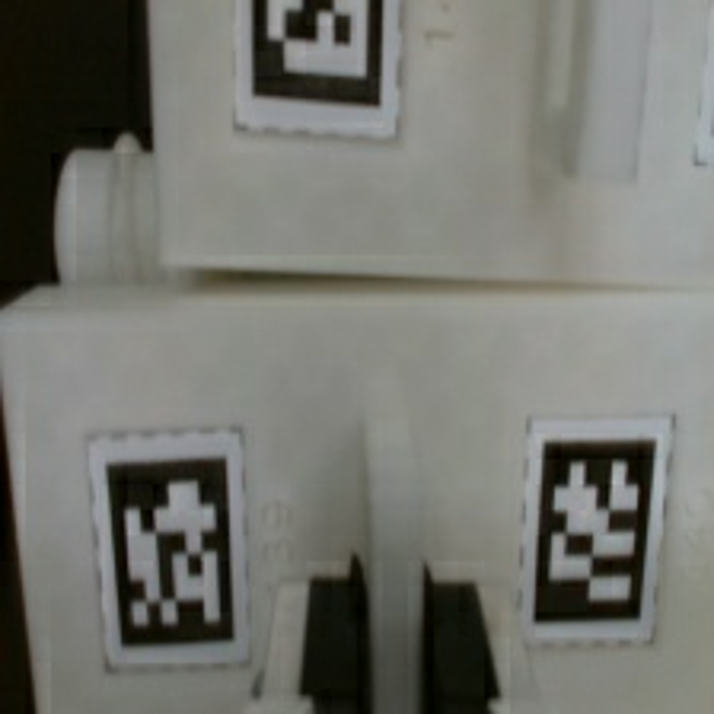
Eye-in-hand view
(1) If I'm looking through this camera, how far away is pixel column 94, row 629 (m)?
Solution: ~0.080 meters
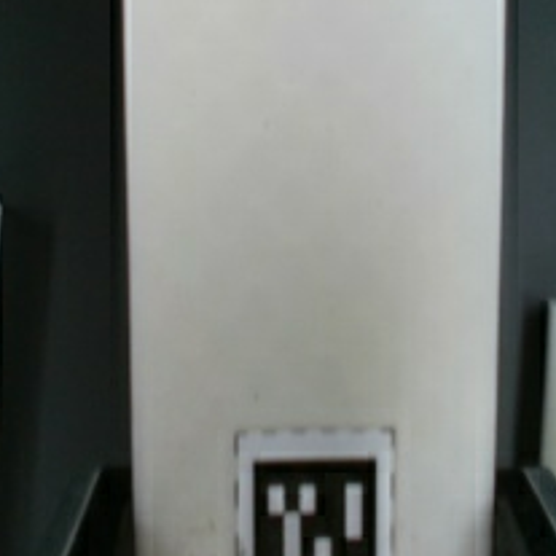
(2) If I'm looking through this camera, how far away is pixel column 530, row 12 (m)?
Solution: ~0.271 meters
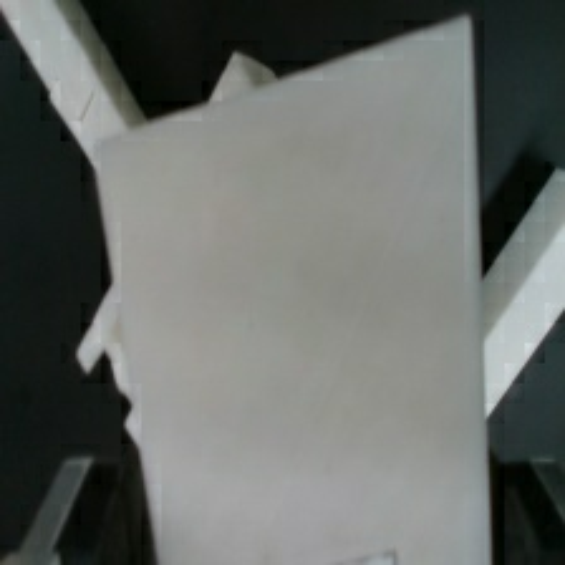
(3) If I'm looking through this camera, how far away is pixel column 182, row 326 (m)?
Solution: ~0.086 meters
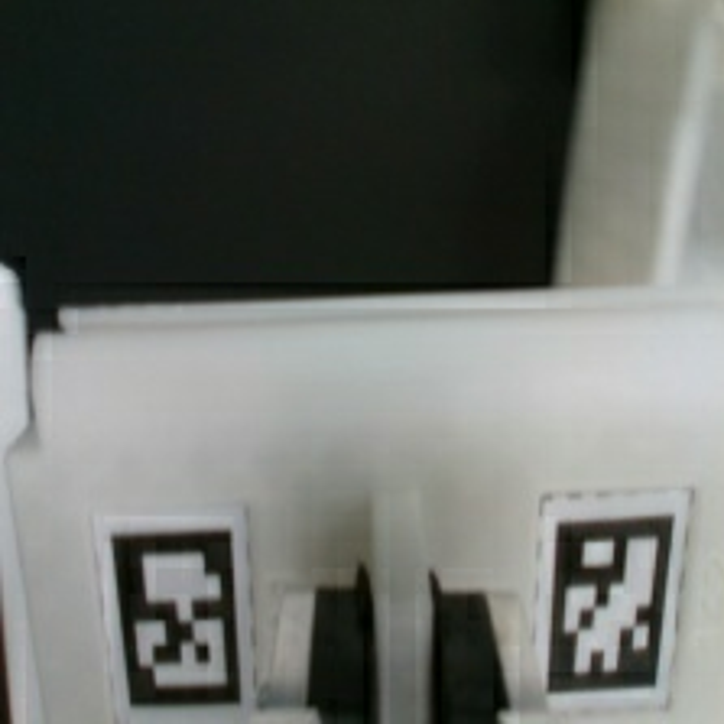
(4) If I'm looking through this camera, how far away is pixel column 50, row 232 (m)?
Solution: ~0.143 meters
